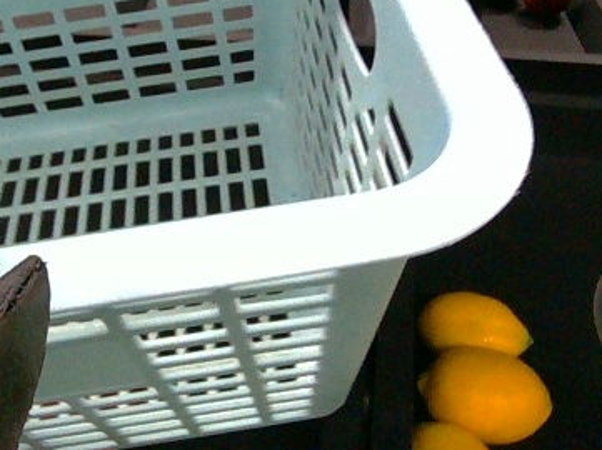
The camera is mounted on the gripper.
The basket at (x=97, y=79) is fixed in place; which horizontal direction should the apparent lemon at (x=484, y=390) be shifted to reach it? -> left
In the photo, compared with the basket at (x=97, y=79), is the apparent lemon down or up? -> down
